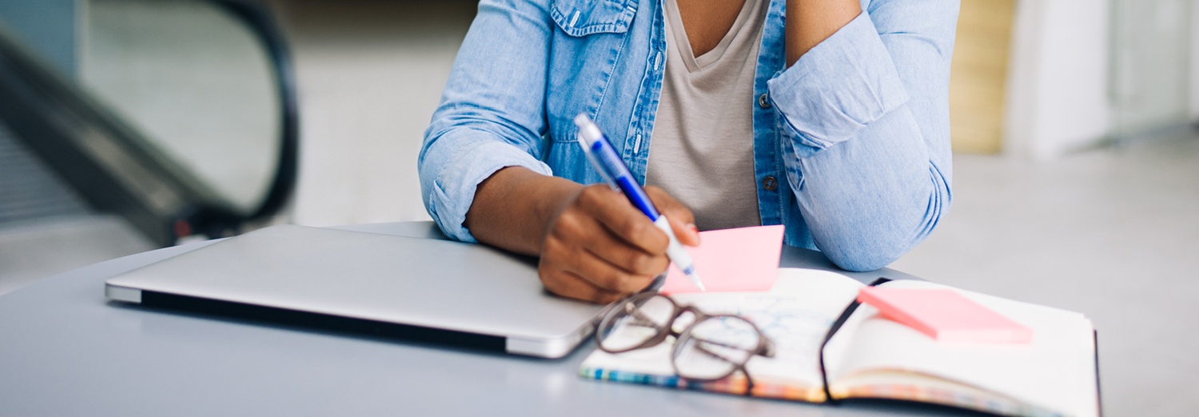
* **the eyeglasses seen at column 691, row 342 depth (meters):** 0.58
* **measured depth of the pink sticky note on book seen at column 945, row 315 (meters):** 0.58
* **the blue pen seen at column 630, row 190 depth (meters):** 0.64
